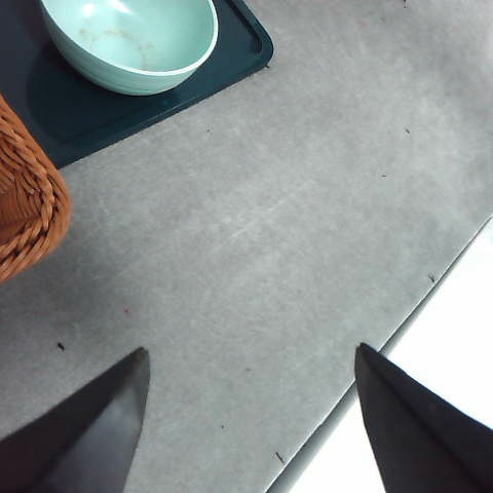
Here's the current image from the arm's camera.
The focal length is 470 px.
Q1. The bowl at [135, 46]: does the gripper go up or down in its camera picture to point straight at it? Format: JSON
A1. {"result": "up"}

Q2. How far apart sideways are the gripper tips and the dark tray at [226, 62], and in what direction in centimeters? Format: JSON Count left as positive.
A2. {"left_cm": 2.5}

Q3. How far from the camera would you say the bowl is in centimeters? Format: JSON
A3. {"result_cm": 37.1}

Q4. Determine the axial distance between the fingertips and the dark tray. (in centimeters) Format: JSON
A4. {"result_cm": 33.3}

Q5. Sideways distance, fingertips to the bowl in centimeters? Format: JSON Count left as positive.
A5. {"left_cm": 9.6}

